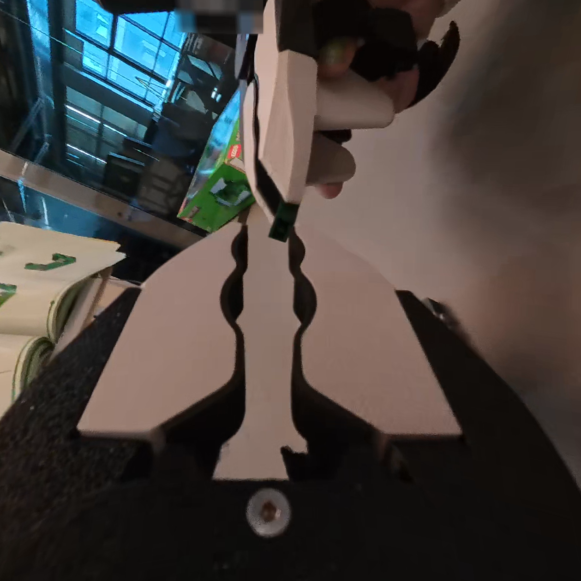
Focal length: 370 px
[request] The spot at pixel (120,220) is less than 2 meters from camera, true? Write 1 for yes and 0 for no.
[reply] 0
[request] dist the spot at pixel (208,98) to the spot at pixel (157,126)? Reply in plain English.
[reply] The 3D distance between the spot at pixel (208,98) and the spot at pixel (157,126) comes to 0.79 meters.
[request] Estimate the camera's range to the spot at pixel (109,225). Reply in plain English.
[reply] From where the picture was taken, the spot at pixel (109,225) is about 3.82 meters away.
